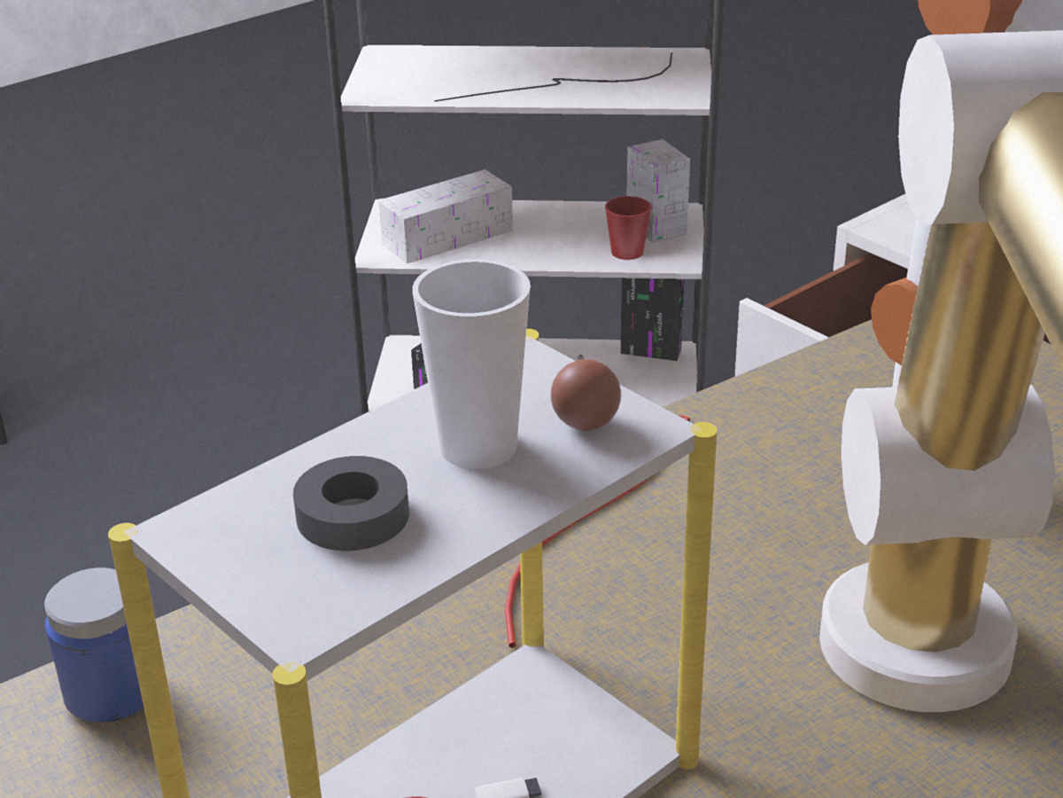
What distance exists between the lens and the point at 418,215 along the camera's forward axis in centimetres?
226.8

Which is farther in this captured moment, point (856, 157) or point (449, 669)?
point (856, 157)

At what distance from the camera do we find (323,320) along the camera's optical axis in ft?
10.465

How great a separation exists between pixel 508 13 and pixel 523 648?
378.7 cm

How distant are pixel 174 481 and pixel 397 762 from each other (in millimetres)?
1726

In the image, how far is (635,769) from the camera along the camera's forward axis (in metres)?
1.080

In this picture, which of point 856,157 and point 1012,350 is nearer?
point 1012,350

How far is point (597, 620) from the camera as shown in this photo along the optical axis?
1228 millimetres

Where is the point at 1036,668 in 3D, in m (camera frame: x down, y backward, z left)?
(0.202, -1.174, -0.379)

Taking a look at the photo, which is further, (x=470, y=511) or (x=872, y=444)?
(x=872, y=444)

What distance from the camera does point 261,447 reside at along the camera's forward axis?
9.224ft

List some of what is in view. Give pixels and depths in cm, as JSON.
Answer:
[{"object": "ball", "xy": [585, 395], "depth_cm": 92.2}, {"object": "jar", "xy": [92, 646], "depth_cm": 109.8}]

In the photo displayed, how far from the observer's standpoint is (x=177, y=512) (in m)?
0.887

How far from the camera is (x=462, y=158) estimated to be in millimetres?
3847

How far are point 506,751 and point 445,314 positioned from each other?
381mm

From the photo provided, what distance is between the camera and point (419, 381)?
2463 millimetres

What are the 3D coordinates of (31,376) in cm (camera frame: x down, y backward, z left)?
(-4.4, -302.8, 96.7)

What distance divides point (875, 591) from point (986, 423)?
185 mm
